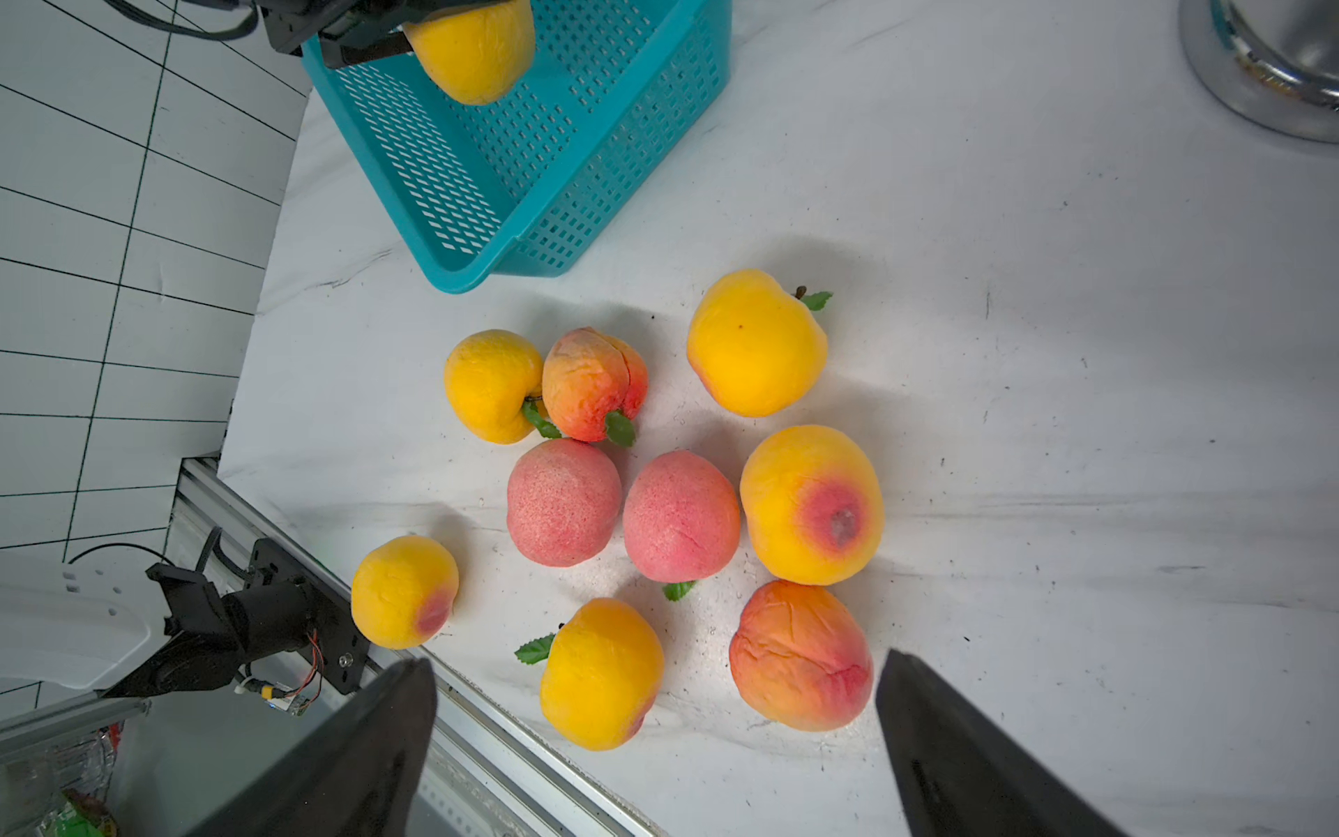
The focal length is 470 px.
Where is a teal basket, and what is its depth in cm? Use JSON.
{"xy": [499, 184], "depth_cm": 40.7}
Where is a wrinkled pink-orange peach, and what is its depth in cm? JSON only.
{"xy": [597, 379], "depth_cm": 29.1}
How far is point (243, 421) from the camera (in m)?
0.564
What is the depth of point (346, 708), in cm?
7.9
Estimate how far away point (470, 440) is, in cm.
41.1
